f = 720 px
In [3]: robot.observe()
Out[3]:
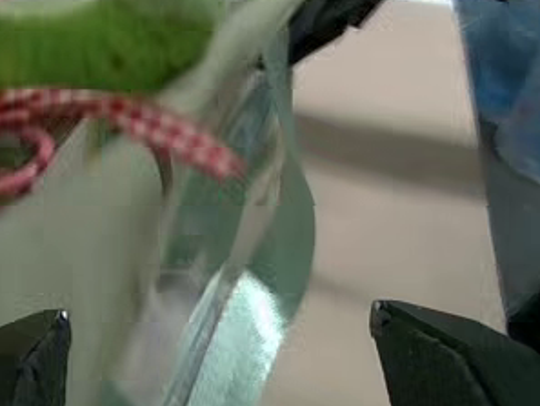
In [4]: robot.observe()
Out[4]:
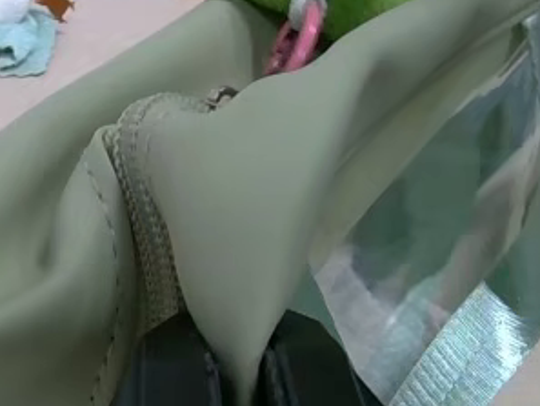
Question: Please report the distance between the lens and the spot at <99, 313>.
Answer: about 9.3 cm

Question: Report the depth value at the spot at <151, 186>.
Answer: about 9.6 cm

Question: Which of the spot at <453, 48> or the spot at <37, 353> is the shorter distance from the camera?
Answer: the spot at <37, 353>

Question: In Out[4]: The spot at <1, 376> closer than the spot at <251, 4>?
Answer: yes

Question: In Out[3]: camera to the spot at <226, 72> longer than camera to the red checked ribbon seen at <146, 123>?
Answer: yes

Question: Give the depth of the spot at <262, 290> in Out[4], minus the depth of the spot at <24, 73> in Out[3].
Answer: -7.6 cm

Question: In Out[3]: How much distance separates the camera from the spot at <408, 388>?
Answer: about 9.5 cm

